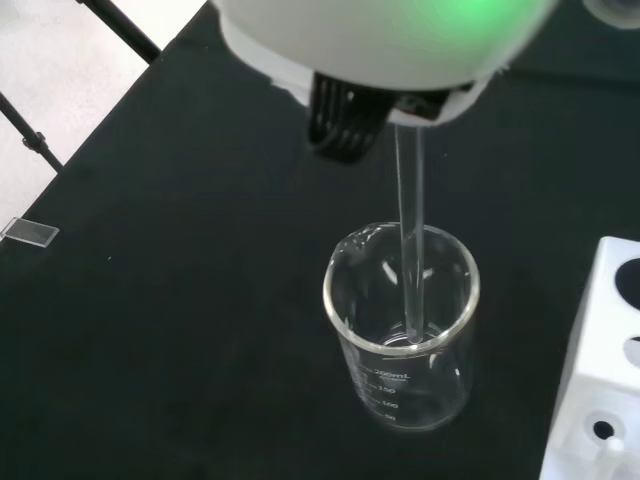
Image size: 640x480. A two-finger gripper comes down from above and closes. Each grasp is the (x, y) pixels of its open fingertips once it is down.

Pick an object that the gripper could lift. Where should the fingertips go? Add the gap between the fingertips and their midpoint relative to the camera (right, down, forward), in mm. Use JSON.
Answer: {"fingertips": [[310, 323], [498, 299]], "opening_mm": 89, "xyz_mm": [38, 34, 290]}

